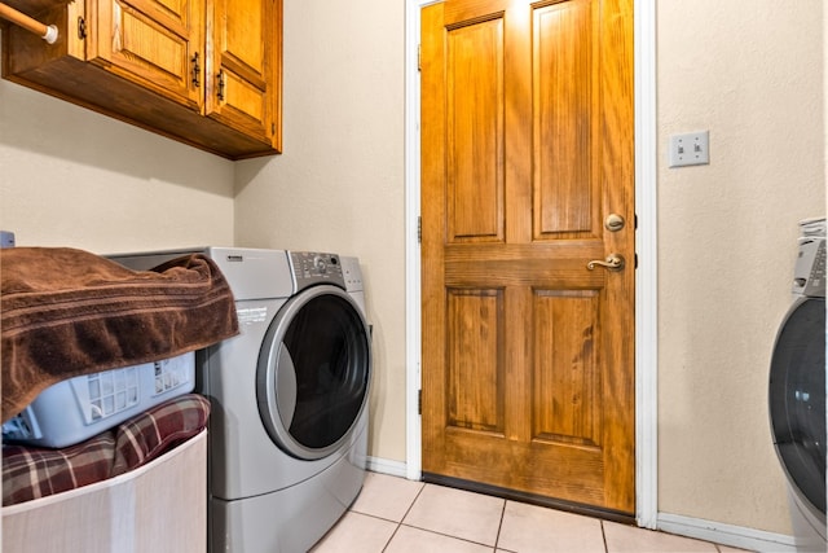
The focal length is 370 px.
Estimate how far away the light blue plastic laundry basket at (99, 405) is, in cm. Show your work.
Endpoints: (2, 439), (195, 362)
Physical size ≈ 35.5 cm
Size in pixels = sqrt((195 - 2)^2 + (439 - 362)^2) = 208 px
Distance from the camera = focal length * physical size / size in pixels = 370 * 35.5 / 208 = 63.1 cm
